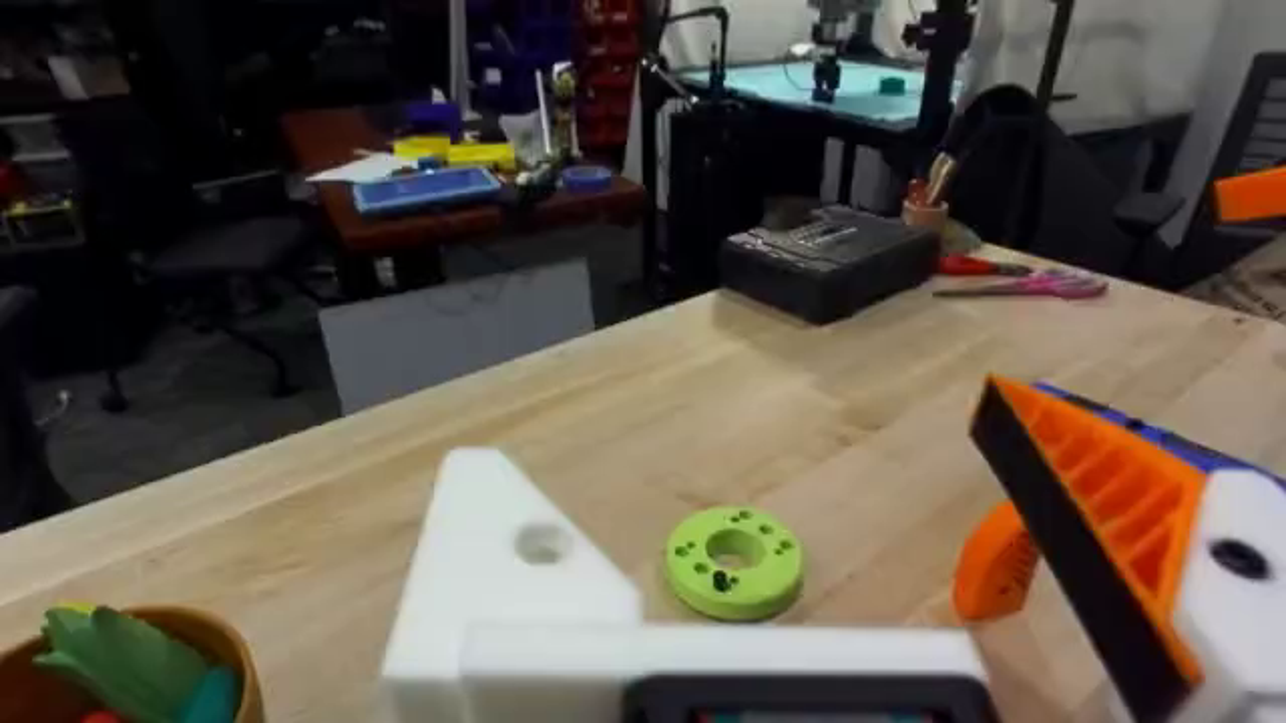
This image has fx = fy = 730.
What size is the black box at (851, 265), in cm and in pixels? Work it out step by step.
Actual size ≈ 26.4 cm
Edges: (727, 287), (939, 250)
Apparent size = √((939 − 727)² + (287 − 250)²) = 215 px
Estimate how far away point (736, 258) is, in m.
0.871
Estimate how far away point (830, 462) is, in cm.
58.8
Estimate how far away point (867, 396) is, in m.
0.674
